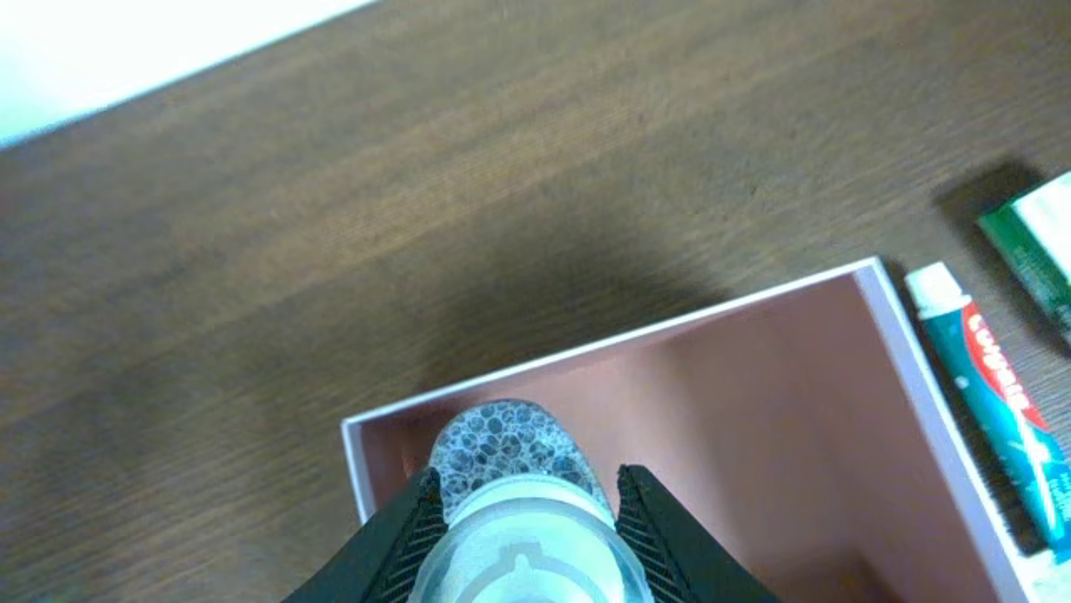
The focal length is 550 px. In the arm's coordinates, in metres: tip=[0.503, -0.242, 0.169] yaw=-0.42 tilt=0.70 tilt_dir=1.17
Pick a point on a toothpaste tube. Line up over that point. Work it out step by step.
Toothpaste tube: pixel (1016, 429)
Spot straight below the gripper: (530, 495)
Error right in the image ≈ 0.221 m
Error up in the image ≈ 0.015 m
Image right, in the arm's axes = (cos(yaw), sin(yaw)) = (cos(-0.42), sin(-0.42)) = (0.913, -0.408)
Image up, in the arm's axes = (-sin(yaw), cos(yaw)) = (0.408, 0.913)
Move = error right × image right + error up × image up = 0.221 × (0.913, -0.408) + 0.015 × (0.408, 0.913) = (0.208, -0.076) m
Target = tip + move = (0.503, -0.242) + (0.208, -0.076) = (0.711, -0.318) m
Distance to move = √(0.208² + (-0.076)²) = 0.221 m
Lined up before the move (within 0.02 m)? 0.221 ≥ 0.02, so no
